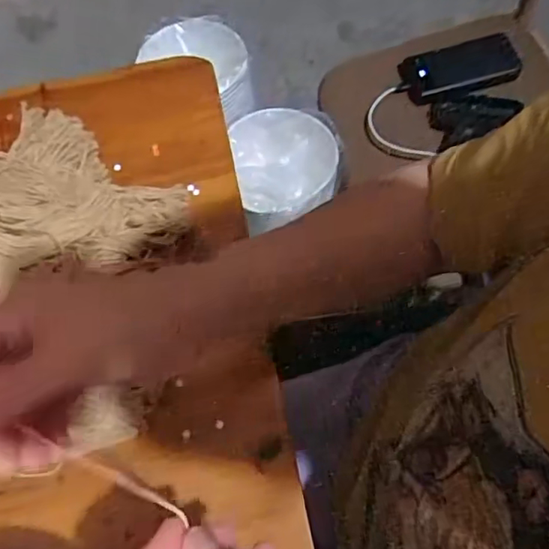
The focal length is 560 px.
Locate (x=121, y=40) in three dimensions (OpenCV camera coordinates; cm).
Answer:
(-36.8, -56.6, 136.3)

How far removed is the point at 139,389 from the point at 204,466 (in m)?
0.065

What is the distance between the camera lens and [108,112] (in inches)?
17.81

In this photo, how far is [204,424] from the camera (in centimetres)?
37.3

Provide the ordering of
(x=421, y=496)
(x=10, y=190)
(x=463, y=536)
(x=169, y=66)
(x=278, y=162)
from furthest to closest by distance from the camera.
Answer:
(x=278, y=162) → (x=169, y=66) → (x=10, y=190) → (x=421, y=496) → (x=463, y=536)

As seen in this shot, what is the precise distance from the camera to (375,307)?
36.7 cm

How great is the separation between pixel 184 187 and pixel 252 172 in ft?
1.102

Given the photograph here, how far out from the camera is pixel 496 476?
0.284m

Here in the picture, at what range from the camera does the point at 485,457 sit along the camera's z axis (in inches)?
11.52

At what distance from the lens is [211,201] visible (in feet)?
1.396

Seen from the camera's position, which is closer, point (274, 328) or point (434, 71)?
point (274, 328)

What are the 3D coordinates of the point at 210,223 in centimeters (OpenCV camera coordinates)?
(-4.7, -3.8, 41.2)

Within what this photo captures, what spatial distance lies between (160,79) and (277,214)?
0.297 m

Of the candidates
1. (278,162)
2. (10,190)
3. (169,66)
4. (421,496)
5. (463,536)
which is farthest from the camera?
(278,162)

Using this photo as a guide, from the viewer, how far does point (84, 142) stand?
16.91 inches

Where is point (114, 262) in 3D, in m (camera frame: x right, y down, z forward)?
(-0.106, -0.008, 0.373)

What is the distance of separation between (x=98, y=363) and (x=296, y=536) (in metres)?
0.165

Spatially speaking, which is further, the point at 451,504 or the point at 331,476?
the point at 331,476

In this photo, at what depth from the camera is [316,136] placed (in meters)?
0.780

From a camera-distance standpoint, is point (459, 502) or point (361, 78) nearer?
point (459, 502)

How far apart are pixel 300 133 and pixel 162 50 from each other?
0.810ft

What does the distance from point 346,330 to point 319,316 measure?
0.020 metres

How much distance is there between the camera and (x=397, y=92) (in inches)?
31.41
